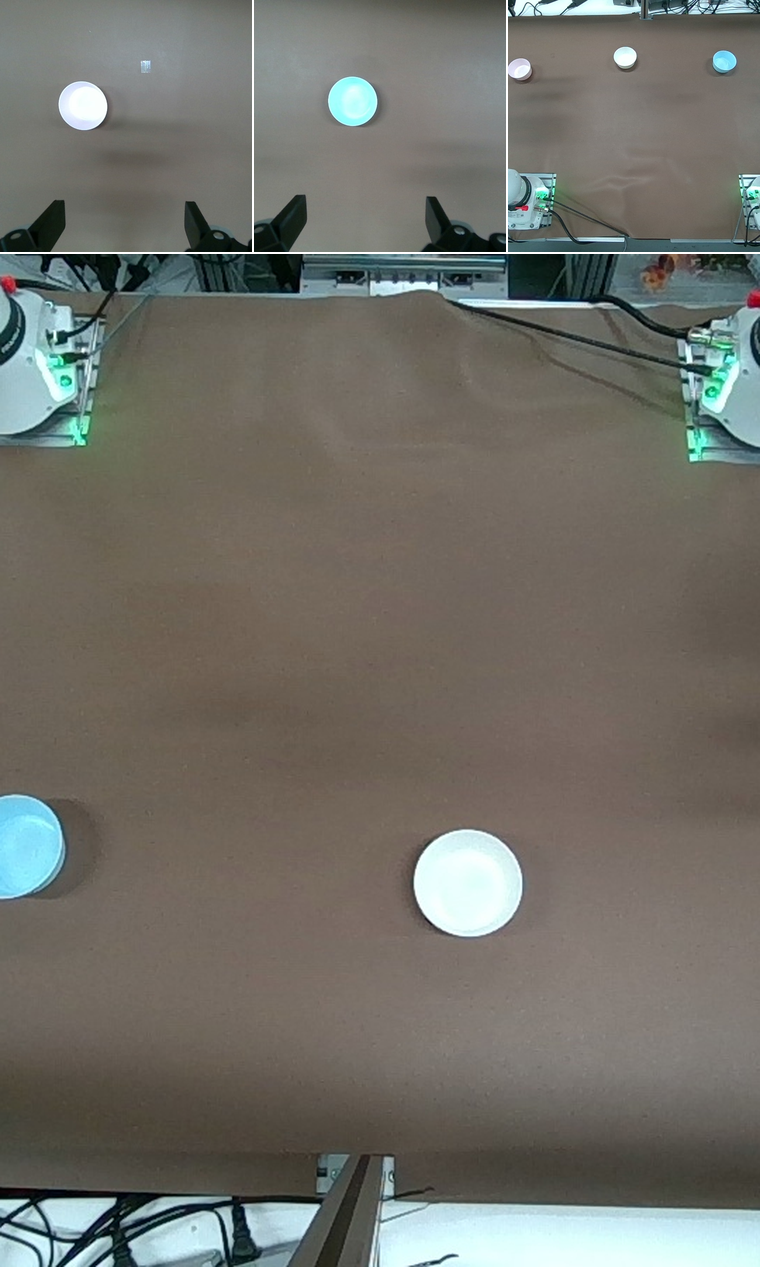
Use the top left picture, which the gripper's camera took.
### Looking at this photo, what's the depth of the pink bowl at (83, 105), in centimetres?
Roughly 55 cm.

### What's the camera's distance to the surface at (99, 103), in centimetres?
55 cm from the camera.

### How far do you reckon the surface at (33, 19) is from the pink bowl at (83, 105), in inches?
The distance is about 10 in.

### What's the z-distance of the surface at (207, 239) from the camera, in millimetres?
99 mm from the camera.

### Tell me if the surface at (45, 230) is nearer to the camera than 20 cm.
yes

